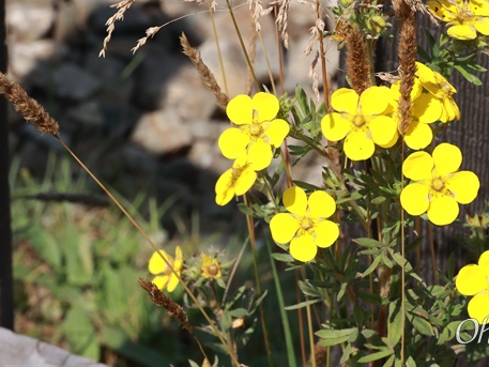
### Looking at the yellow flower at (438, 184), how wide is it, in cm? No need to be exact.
about 3 centimeters

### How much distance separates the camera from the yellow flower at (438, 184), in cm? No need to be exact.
about 56 centimeters

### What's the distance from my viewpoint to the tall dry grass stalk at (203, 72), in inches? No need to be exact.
about 23 inches

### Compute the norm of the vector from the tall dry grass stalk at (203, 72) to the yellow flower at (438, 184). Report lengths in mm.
about 111 millimeters

